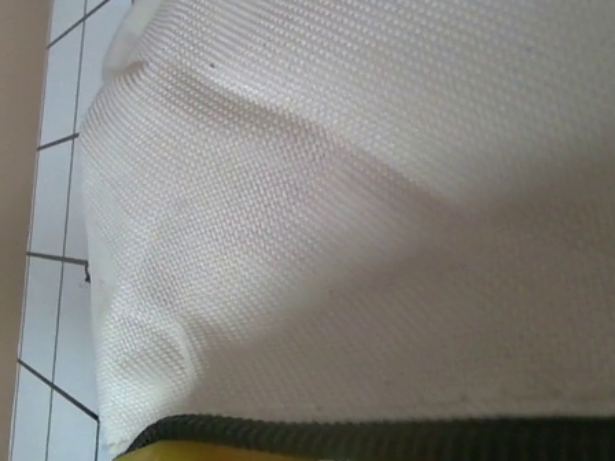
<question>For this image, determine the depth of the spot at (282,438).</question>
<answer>7.1 cm</answer>
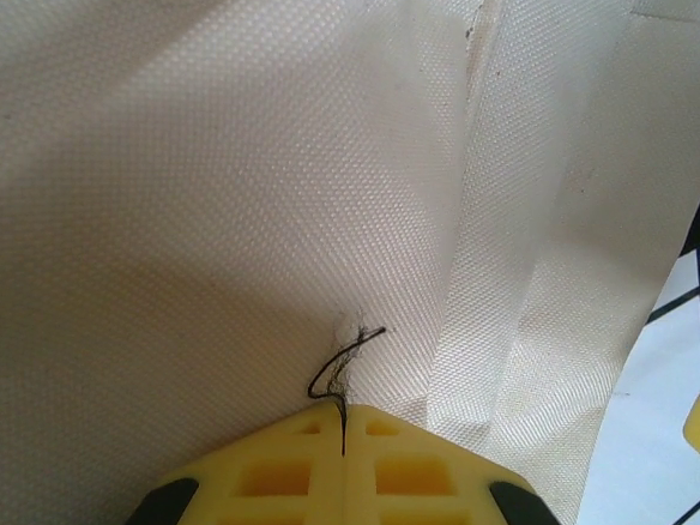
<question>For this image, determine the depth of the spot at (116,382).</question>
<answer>7.1 cm</answer>
